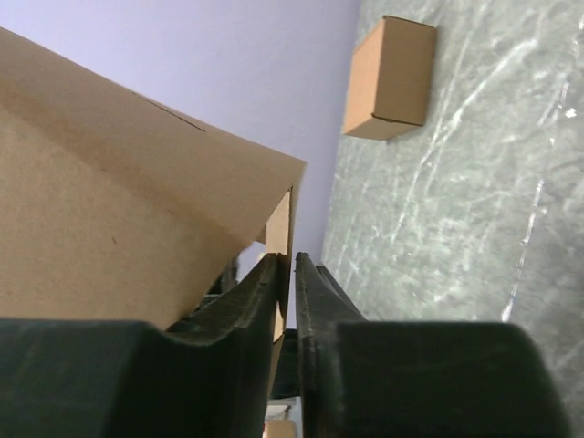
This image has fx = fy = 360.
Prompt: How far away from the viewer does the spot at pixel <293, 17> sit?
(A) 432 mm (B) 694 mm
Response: B

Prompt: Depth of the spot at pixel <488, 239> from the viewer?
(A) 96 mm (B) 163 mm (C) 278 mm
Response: C

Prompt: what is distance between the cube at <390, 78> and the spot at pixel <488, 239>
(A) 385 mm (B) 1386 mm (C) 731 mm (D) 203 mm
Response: D

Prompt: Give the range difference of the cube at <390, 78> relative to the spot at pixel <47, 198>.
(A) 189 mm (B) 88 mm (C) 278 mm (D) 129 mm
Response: C

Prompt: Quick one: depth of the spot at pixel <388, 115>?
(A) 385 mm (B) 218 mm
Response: A

